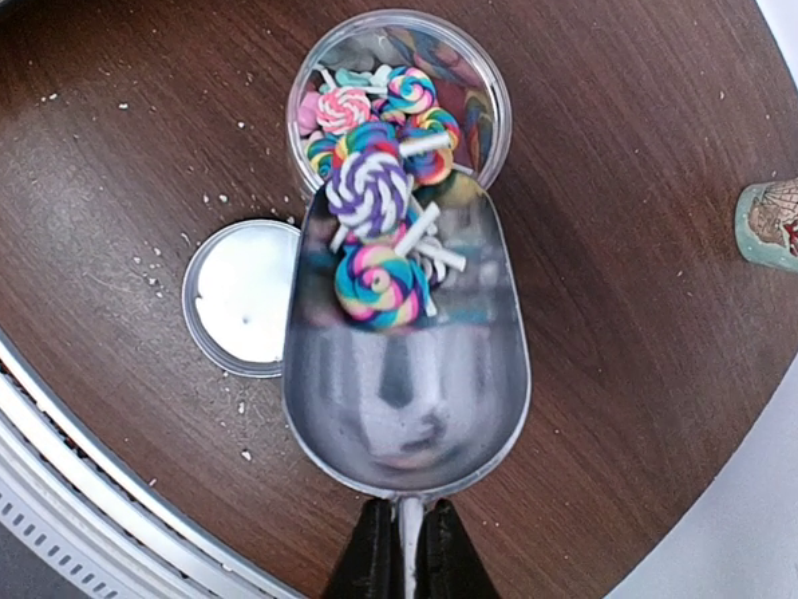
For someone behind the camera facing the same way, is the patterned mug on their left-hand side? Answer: no
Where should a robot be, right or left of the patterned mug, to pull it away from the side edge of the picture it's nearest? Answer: left
